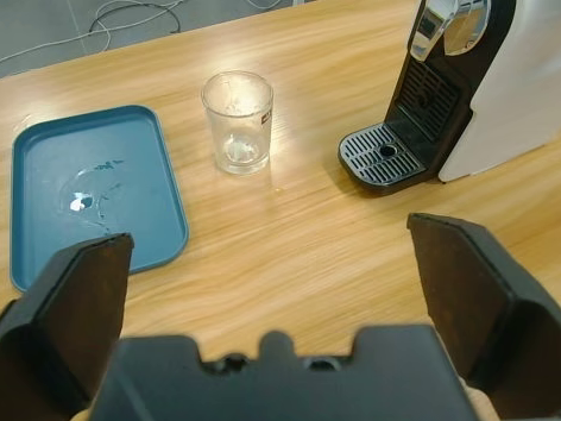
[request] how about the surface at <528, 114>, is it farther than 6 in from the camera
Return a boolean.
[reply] True
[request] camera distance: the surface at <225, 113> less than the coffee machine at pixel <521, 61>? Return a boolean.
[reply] False
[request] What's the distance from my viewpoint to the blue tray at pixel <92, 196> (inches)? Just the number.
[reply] 15
